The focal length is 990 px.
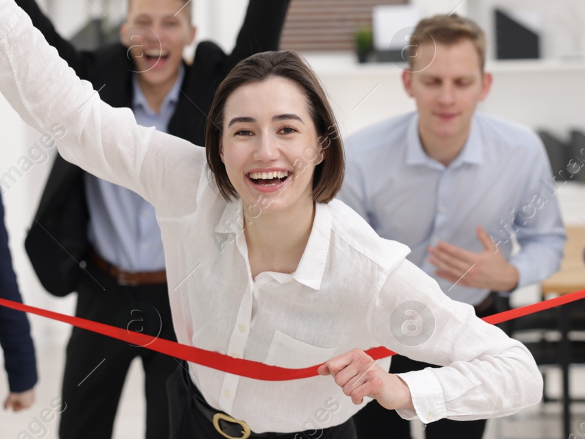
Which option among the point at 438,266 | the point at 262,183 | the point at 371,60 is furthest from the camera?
the point at 371,60

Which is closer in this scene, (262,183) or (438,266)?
(262,183)

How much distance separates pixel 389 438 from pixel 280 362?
1065 mm

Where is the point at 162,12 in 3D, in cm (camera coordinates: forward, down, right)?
(268, -56, -35)

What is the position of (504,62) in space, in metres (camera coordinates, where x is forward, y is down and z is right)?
(5.74, -0.91, 1.22)

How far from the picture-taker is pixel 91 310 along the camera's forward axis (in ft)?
9.19

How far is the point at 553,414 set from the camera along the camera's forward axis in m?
4.65

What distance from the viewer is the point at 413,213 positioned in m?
2.66

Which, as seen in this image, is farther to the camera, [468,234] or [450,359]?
[468,234]

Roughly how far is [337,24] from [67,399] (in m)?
3.61

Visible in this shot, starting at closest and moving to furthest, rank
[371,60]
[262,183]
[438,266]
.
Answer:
[262,183] < [438,266] < [371,60]

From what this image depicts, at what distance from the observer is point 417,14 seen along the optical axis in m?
5.82

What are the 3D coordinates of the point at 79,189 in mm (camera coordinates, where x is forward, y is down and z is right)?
(2761, -83, -592)

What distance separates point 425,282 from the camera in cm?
166

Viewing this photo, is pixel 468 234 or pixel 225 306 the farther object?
pixel 468 234

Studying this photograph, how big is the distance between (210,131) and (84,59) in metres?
1.19

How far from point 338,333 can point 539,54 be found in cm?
436

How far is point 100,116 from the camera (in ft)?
5.52

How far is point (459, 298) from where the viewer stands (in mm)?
2655

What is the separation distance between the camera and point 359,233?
1.75 metres

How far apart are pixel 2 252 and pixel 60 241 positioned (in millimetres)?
275

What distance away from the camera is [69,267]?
109 inches

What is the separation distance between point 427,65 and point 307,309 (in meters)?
1.01
